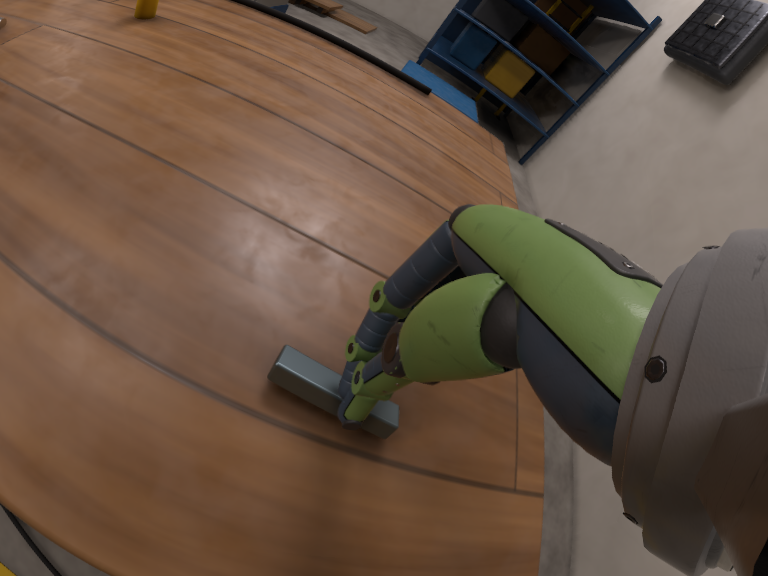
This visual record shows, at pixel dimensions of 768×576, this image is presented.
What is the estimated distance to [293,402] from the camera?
0.187 metres

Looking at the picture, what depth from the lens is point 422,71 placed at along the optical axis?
9.141ft

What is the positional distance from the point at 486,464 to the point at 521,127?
474.6cm

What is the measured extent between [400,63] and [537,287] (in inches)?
174.47

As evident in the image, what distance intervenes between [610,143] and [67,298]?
3.189 m

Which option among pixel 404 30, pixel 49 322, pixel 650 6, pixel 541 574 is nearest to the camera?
pixel 49 322

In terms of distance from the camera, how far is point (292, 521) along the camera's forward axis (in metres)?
0.149

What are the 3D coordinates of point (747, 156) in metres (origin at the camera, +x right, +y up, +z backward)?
(2.004, 0.725, -1.032)

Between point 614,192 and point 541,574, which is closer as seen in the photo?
point 541,574

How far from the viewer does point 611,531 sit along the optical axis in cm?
105.5

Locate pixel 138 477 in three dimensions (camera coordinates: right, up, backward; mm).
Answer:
(-121, -93, -121)

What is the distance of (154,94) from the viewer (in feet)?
0.834

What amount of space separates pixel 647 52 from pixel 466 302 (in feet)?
12.578

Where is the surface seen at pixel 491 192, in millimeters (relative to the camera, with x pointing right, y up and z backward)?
(159, 141, -481)

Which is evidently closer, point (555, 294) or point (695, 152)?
point (555, 294)

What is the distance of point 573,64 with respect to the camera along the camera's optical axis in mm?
3298

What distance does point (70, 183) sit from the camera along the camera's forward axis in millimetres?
170

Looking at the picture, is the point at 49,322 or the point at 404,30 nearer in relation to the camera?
the point at 49,322

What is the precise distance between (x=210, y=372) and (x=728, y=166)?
2.383 meters

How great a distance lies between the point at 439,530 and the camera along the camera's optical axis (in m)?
0.182

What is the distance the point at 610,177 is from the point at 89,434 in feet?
9.541

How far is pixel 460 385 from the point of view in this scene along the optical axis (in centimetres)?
25.6

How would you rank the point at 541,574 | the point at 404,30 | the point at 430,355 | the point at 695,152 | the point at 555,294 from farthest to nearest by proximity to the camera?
1. the point at 404,30
2. the point at 695,152
3. the point at 541,574
4. the point at 430,355
5. the point at 555,294
